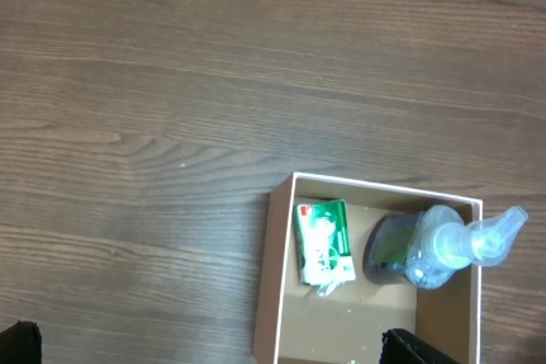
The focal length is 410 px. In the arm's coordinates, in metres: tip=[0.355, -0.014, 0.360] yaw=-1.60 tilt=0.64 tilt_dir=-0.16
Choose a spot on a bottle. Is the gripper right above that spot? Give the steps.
Bottle: at (423, 245)
Going straight down, the gripper lands at: (182, 287)
Offset right in the picture ≈ 0.214 m
Offset up in the picture ≈ 0.042 m
Picture right, in the arm's axes = (cos(yaw), sin(yaw)) = (cos(-1.60), sin(-1.60)) = (-0.029, -1.000)
Picture up, in the arm's axes = (-sin(yaw), cos(yaw)) = (1.000, -0.029)
Move = offset right · picture right + offset up · picture up = 0.214 · (-0.029, -1.000) + 0.042 · (1.000, -0.029) = (0.036, -0.215) m
New position = tip + move = (0.355, -0.014) + (0.036, -0.215) = (0.391, -0.229) m
Distance to move = √(0.036² + (-0.215)²) = 0.218 m
Lined up (within 0.02 m)? 0.218 ≥ 0.02, so no
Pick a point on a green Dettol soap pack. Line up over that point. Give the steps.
Green Dettol soap pack: at (322, 234)
Going straight down, the gripper lands at: (182, 287)
Offset right in the picture ≈ 0.148 m
Offset up in the picture ≈ 0.059 m
Picture right, in the arm's axes = (cos(yaw), sin(yaw)) = (cos(-1.60), sin(-1.60)) = (-0.029, -1.000)
Picture up, in the arm's axes = (-sin(yaw), cos(yaw)) = (1.000, -0.029)
Move = offset right · picture right + offset up · picture up = 0.148 · (-0.029, -1.000) + 0.059 · (1.000, -0.029) = (0.055, -0.150) m
New position = tip + move = (0.355, -0.014) + (0.055, -0.150) = (0.410, -0.164) m
Distance to move = √(0.055² + (-0.150)²) = 0.160 m
Lined up to begin with (within 0.02 m)? 0.160 ≥ 0.02, so no
